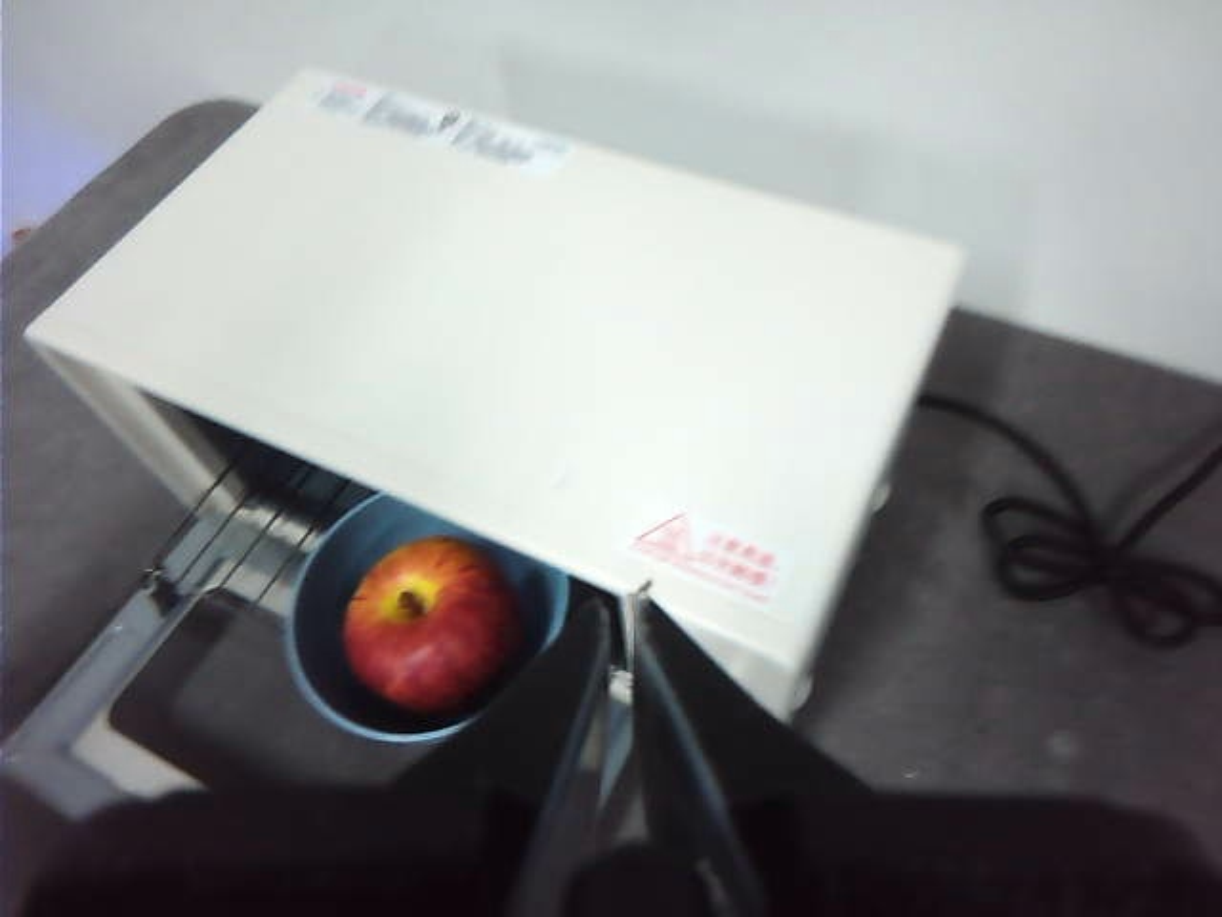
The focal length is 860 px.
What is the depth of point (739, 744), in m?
0.087
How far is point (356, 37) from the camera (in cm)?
63.8
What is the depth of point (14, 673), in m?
0.492
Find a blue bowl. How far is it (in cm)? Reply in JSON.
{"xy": [379, 524], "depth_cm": 40.3}
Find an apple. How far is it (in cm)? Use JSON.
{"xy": [430, 619], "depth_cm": 35.7}
